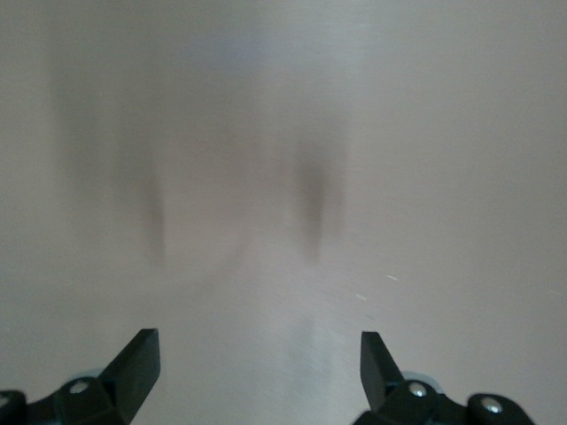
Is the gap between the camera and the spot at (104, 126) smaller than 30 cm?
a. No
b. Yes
b.
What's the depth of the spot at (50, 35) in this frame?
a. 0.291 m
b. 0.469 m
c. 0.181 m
c.
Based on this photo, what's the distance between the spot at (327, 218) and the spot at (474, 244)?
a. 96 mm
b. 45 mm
a.
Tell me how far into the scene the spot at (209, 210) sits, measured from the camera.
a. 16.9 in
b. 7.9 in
b.
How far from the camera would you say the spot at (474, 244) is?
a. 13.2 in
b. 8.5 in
b.
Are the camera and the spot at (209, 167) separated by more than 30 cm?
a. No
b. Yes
a.
